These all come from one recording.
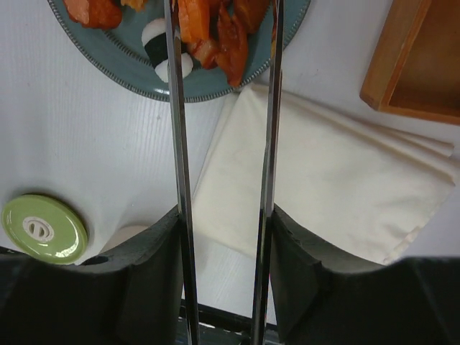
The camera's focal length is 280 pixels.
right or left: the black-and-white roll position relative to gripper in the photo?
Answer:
left
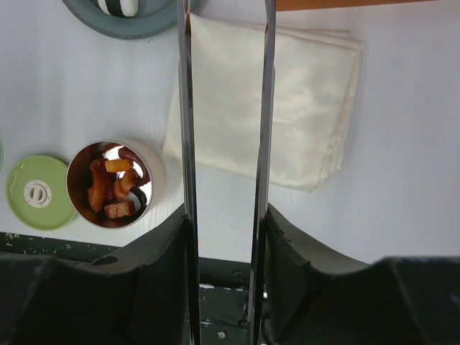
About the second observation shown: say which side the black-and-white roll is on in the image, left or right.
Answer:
left
